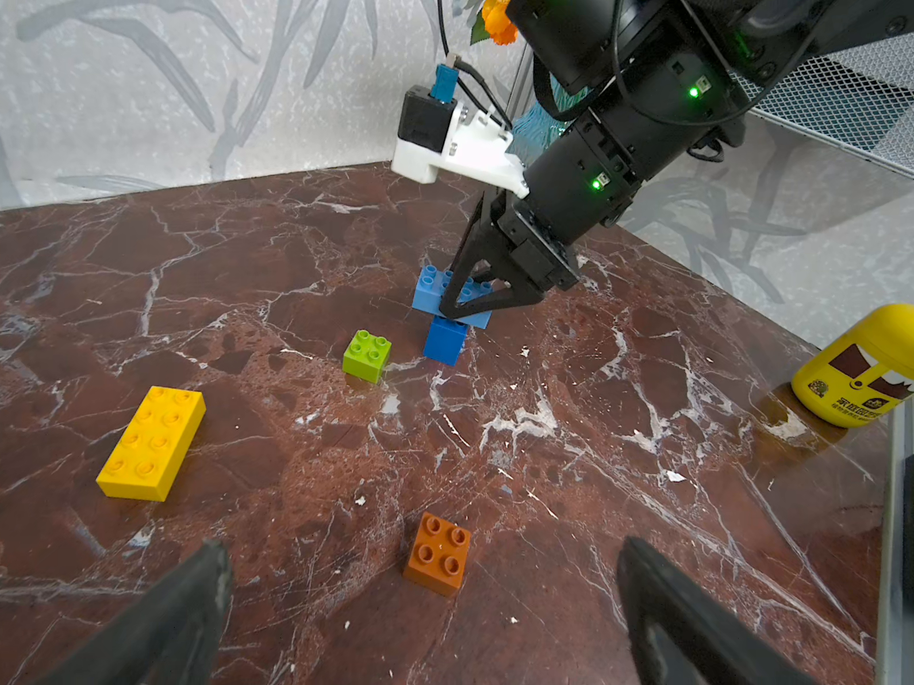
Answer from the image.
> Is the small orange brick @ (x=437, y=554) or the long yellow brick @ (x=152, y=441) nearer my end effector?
small orange brick
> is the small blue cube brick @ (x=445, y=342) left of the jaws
No.
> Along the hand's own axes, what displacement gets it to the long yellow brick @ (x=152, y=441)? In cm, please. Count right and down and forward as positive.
-16.5, 7.0, 12.1
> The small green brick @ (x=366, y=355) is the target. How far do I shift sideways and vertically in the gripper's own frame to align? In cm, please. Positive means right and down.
-4.7, 6.9
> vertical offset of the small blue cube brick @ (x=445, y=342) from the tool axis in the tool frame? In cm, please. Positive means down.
7.1
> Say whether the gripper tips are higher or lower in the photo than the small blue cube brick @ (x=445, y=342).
Lower.
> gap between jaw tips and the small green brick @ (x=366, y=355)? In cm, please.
23.4
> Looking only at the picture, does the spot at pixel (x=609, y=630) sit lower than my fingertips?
Yes.
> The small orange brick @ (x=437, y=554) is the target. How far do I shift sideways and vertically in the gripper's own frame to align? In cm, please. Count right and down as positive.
0.8, 12.2
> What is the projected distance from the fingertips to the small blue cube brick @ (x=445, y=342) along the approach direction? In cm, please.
24.4
